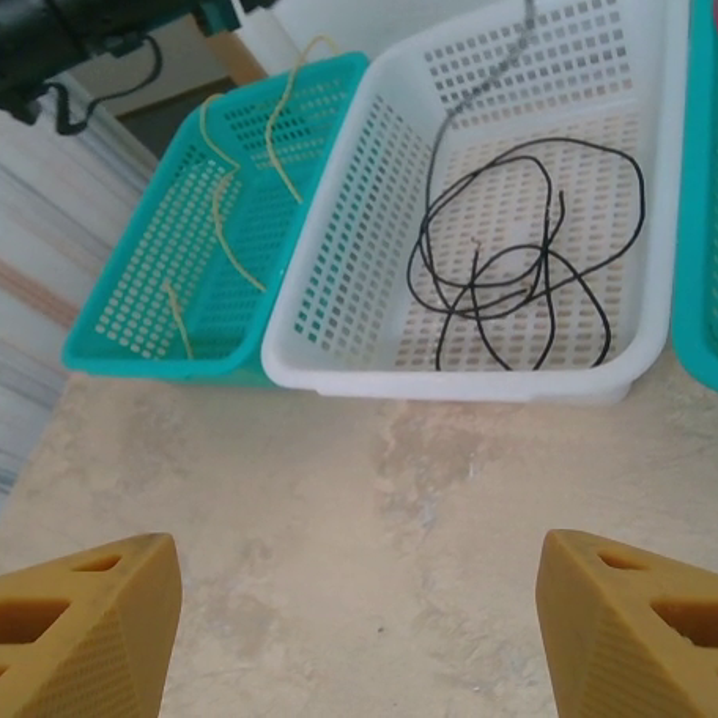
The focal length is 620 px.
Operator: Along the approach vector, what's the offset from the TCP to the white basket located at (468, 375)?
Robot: about 9.0 inches
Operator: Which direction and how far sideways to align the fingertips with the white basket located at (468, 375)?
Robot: right: 2.4 inches
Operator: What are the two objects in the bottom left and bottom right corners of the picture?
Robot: They are the yellow fingers of a gripper.
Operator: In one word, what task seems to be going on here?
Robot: Sorting
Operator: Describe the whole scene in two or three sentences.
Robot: A white plastic basket holding tangled black cords sits between two teal baskets on a worn beige surface. The teal basket on the left holds a few pale yellow cords. Two yellow gripper fingers show at the lower corners, and a dark piece of equipment is at the top left.
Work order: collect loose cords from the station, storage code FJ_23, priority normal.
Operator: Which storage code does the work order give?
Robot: FJ_23
